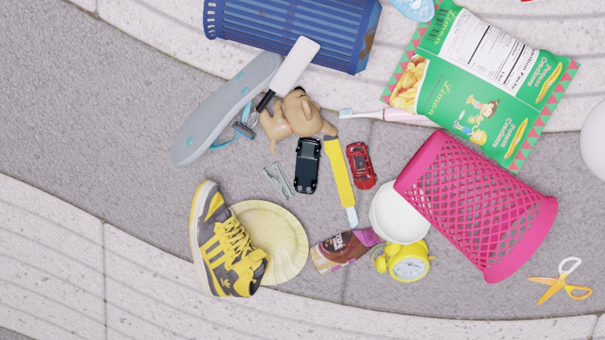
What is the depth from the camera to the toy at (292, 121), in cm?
97.6
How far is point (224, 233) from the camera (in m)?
1.00
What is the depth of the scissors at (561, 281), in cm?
108.6
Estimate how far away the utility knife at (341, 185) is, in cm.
105.0
